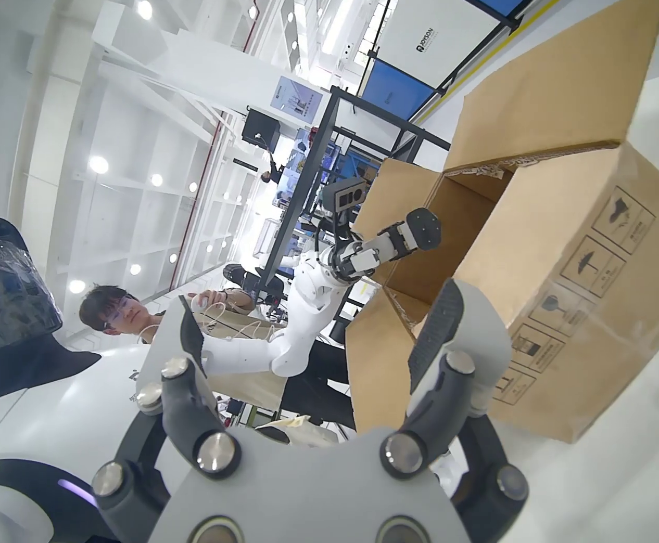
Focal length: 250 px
<question>I'd like to know the distance between the box at column 559, row 288 and the spot at column 579, row 495. I need it in m. No need to be exact. Format: JSON</question>
<answer>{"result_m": 0.21}</answer>
<question>I'd like to know the distance between the spot at column 147, row 456 and the spot at column 568, row 334. I need it in m. No need to be exact. Format: JSON</question>
<answer>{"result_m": 0.28}</answer>
<question>I'd like to know the distance between the spot at column 85, row 356 and the spot at column 196, row 496. I need it in m. No need to be exact. Format: JSON</question>
<answer>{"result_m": 0.51}</answer>
<question>I'd like to know the distance between the spot at column 204, row 420 and the spot at column 207, row 314. I need it in m. No need to be exact. Format: JSON</question>
<answer>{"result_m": 1.10}</answer>
